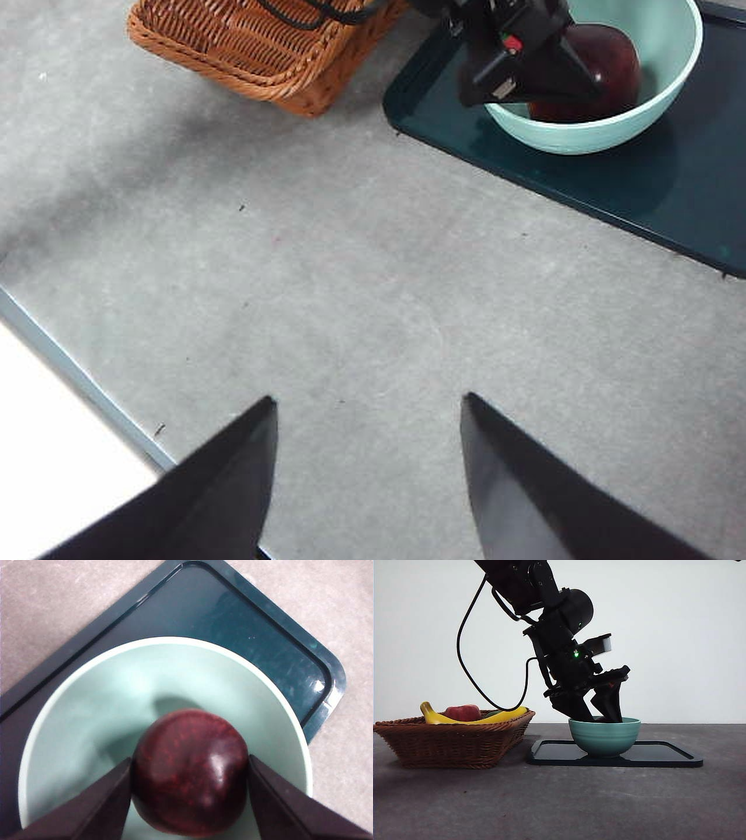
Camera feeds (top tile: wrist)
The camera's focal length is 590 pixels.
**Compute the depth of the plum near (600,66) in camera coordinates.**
0.317 m.

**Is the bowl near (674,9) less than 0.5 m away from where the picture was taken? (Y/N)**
Y.

